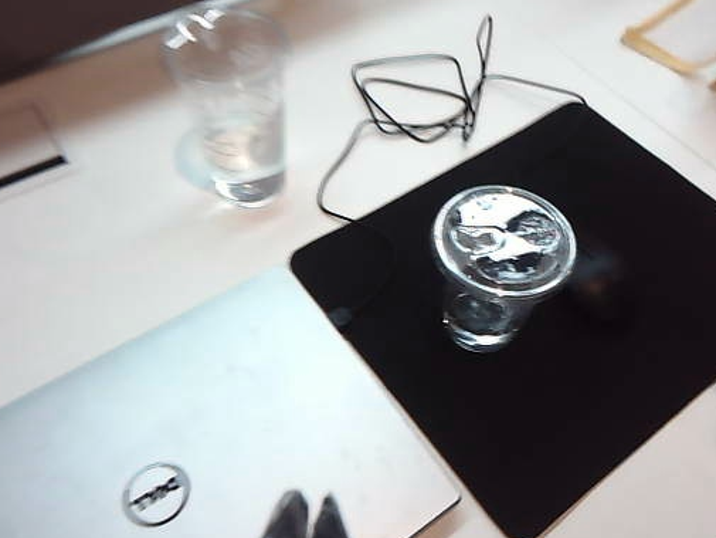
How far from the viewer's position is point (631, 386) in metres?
0.48

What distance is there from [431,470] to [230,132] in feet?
0.95

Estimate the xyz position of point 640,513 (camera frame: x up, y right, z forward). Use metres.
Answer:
(-0.164, 0.190, 0.432)

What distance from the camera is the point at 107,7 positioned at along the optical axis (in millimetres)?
654

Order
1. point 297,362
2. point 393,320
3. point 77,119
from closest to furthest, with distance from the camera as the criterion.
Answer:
1. point 297,362
2. point 393,320
3. point 77,119

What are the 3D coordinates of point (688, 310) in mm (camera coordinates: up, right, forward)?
(-34, 270, 522)

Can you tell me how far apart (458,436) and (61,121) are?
1.569 ft

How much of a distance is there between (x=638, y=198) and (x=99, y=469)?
497mm

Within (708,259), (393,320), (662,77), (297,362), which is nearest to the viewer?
(297,362)

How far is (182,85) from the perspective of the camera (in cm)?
46.9

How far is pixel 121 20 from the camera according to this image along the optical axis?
673 mm

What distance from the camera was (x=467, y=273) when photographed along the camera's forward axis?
1.344 feet

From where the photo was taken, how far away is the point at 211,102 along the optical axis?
469 millimetres

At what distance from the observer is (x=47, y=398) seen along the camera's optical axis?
1.482 ft

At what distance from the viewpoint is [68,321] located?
509 mm

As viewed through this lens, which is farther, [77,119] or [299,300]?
[77,119]

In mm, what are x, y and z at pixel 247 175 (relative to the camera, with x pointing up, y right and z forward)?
(79, -93, 542)

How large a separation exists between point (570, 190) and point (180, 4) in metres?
0.45

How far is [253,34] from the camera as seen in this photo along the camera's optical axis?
0.49m

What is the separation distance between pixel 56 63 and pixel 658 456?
0.67m

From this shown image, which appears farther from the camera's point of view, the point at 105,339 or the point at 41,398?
the point at 105,339

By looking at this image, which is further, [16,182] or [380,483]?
[16,182]

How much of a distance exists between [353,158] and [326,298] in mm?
163
